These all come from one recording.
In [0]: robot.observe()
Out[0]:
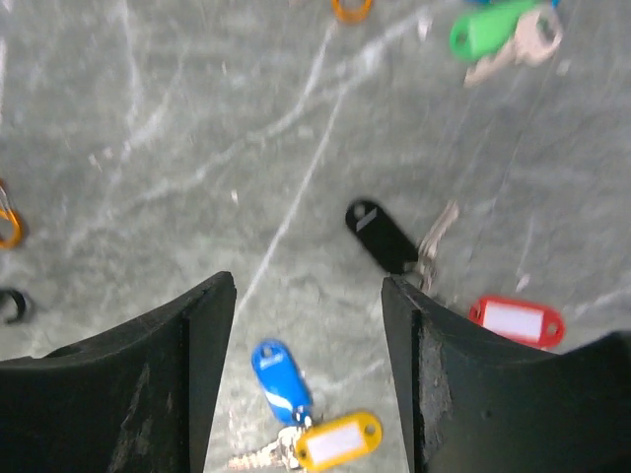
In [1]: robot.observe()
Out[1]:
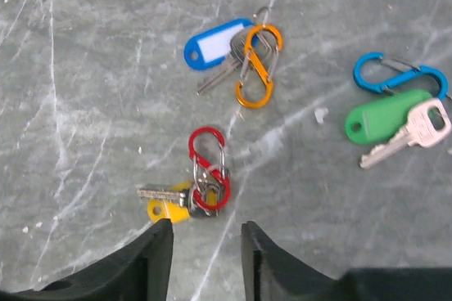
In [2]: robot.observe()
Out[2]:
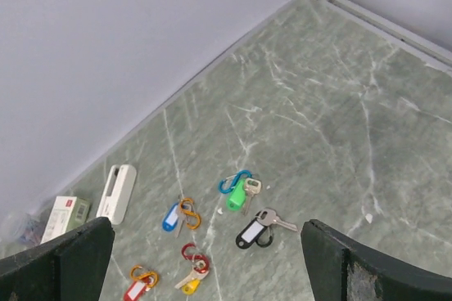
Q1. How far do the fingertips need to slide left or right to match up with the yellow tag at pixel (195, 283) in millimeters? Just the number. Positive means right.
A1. -29

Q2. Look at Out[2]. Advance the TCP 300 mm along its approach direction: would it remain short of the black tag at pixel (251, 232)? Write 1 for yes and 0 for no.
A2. 0

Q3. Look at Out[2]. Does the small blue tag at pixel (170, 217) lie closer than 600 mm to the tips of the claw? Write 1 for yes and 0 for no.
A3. 1

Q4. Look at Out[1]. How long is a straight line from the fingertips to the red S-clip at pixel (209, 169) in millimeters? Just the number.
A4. 52

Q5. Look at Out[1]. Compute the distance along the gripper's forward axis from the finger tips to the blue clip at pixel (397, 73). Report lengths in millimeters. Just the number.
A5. 90

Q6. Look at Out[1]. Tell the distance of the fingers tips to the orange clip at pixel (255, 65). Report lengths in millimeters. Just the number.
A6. 104

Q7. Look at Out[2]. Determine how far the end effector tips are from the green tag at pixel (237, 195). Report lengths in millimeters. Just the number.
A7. 304

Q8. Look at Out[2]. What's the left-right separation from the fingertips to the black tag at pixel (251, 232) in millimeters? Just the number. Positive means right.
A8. 45

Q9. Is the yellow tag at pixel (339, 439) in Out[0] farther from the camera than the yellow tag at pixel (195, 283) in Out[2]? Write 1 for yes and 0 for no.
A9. 0

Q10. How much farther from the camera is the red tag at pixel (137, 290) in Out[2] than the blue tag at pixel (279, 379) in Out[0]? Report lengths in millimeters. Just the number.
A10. 250

